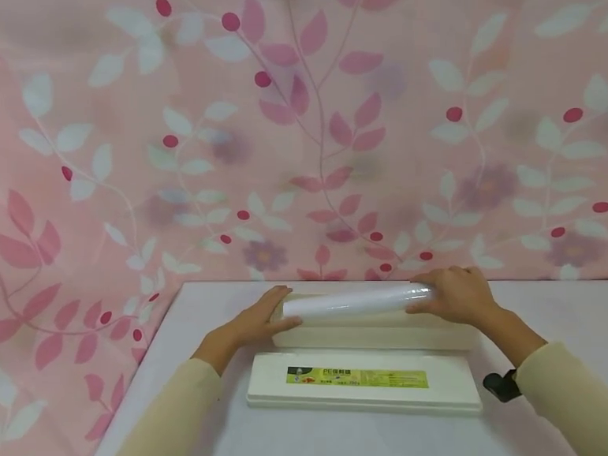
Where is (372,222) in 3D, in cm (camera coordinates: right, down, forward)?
(12.6, -1.2, 69.0)

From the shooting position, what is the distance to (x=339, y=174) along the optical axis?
629mm

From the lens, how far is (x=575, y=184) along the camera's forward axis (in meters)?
0.611

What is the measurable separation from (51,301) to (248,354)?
0.349 metres

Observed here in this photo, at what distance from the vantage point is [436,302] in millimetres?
544

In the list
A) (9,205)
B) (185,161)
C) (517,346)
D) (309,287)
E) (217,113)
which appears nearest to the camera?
(9,205)

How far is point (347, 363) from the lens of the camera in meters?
0.593

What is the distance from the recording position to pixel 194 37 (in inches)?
19.31

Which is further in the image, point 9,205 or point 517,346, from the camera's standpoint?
point 517,346

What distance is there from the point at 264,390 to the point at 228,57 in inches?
21.32

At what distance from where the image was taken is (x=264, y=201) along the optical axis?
679mm

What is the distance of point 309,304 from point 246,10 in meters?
0.499

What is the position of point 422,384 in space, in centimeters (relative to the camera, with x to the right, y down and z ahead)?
(17.4, 25.5, 55.7)

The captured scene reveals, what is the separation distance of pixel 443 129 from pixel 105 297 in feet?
1.947

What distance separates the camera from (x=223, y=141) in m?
0.603

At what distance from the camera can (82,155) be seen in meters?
0.519

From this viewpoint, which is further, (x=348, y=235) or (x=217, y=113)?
(x=348, y=235)

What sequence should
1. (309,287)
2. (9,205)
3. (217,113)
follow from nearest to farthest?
1. (9,205)
2. (217,113)
3. (309,287)

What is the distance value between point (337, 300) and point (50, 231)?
0.442 m

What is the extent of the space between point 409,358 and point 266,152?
1.420 ft

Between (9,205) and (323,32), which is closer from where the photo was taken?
(9,205)

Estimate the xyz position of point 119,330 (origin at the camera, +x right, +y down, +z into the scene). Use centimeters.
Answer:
(-31.4, 19.3, 62.2)

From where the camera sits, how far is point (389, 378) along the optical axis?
567 millimetres
